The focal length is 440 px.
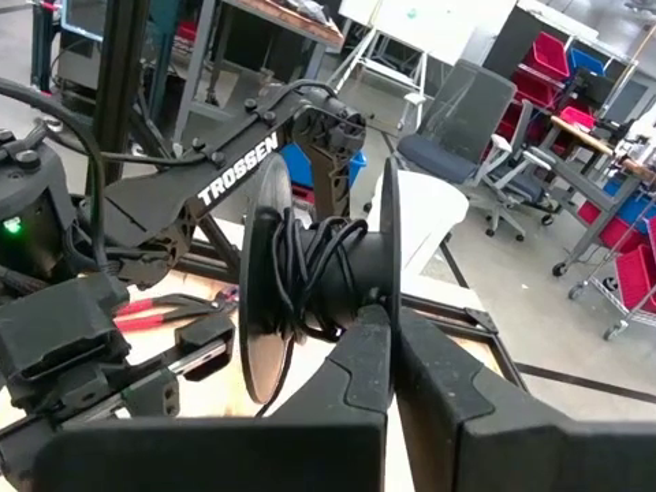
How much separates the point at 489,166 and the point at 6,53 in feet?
10.815

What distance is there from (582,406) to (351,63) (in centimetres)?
375.4

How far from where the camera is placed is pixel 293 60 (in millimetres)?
3091

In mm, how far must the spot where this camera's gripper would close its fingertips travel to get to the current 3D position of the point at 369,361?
36

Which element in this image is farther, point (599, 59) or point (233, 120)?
point (599, 59)

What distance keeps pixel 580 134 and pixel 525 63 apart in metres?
1.189

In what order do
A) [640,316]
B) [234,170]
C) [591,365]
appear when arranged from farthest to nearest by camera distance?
[640,316] > [591,365] > [234,170]

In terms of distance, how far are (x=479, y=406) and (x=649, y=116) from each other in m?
3.696

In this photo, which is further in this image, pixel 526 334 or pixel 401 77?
pixel 401 77

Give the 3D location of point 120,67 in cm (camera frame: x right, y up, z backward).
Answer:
(-24.9, 21.5, -54.4)

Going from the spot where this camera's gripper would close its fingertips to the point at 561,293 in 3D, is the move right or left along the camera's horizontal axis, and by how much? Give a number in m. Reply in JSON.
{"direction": "right", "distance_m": 1.689}

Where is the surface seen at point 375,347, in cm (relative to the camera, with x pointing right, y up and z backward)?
(0.9, -1.8, -7.9)

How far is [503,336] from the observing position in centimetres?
239.4

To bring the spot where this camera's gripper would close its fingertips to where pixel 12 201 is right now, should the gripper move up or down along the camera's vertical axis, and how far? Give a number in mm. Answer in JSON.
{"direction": "up", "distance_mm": 42}

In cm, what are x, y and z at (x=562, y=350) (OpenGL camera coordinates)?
(136.7, -60.9, -249.8)

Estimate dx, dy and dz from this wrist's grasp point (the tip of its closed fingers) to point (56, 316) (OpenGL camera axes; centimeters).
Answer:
(-15.0, -1.6, -11.6)

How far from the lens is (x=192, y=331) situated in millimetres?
287

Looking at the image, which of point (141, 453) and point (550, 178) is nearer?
point (141, 453)

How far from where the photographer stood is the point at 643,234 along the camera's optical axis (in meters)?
2.924

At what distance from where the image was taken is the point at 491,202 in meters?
3.807

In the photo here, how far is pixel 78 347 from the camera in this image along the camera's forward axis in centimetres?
23.0

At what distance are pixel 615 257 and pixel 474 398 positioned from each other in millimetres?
3702

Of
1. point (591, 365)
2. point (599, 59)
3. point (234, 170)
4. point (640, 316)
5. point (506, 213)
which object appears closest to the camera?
point (234, 170)

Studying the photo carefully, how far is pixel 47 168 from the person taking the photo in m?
0.251

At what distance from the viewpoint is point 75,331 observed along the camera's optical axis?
0.224 m

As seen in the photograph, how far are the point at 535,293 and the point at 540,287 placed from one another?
0.484ft

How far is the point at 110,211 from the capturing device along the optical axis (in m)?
0.331
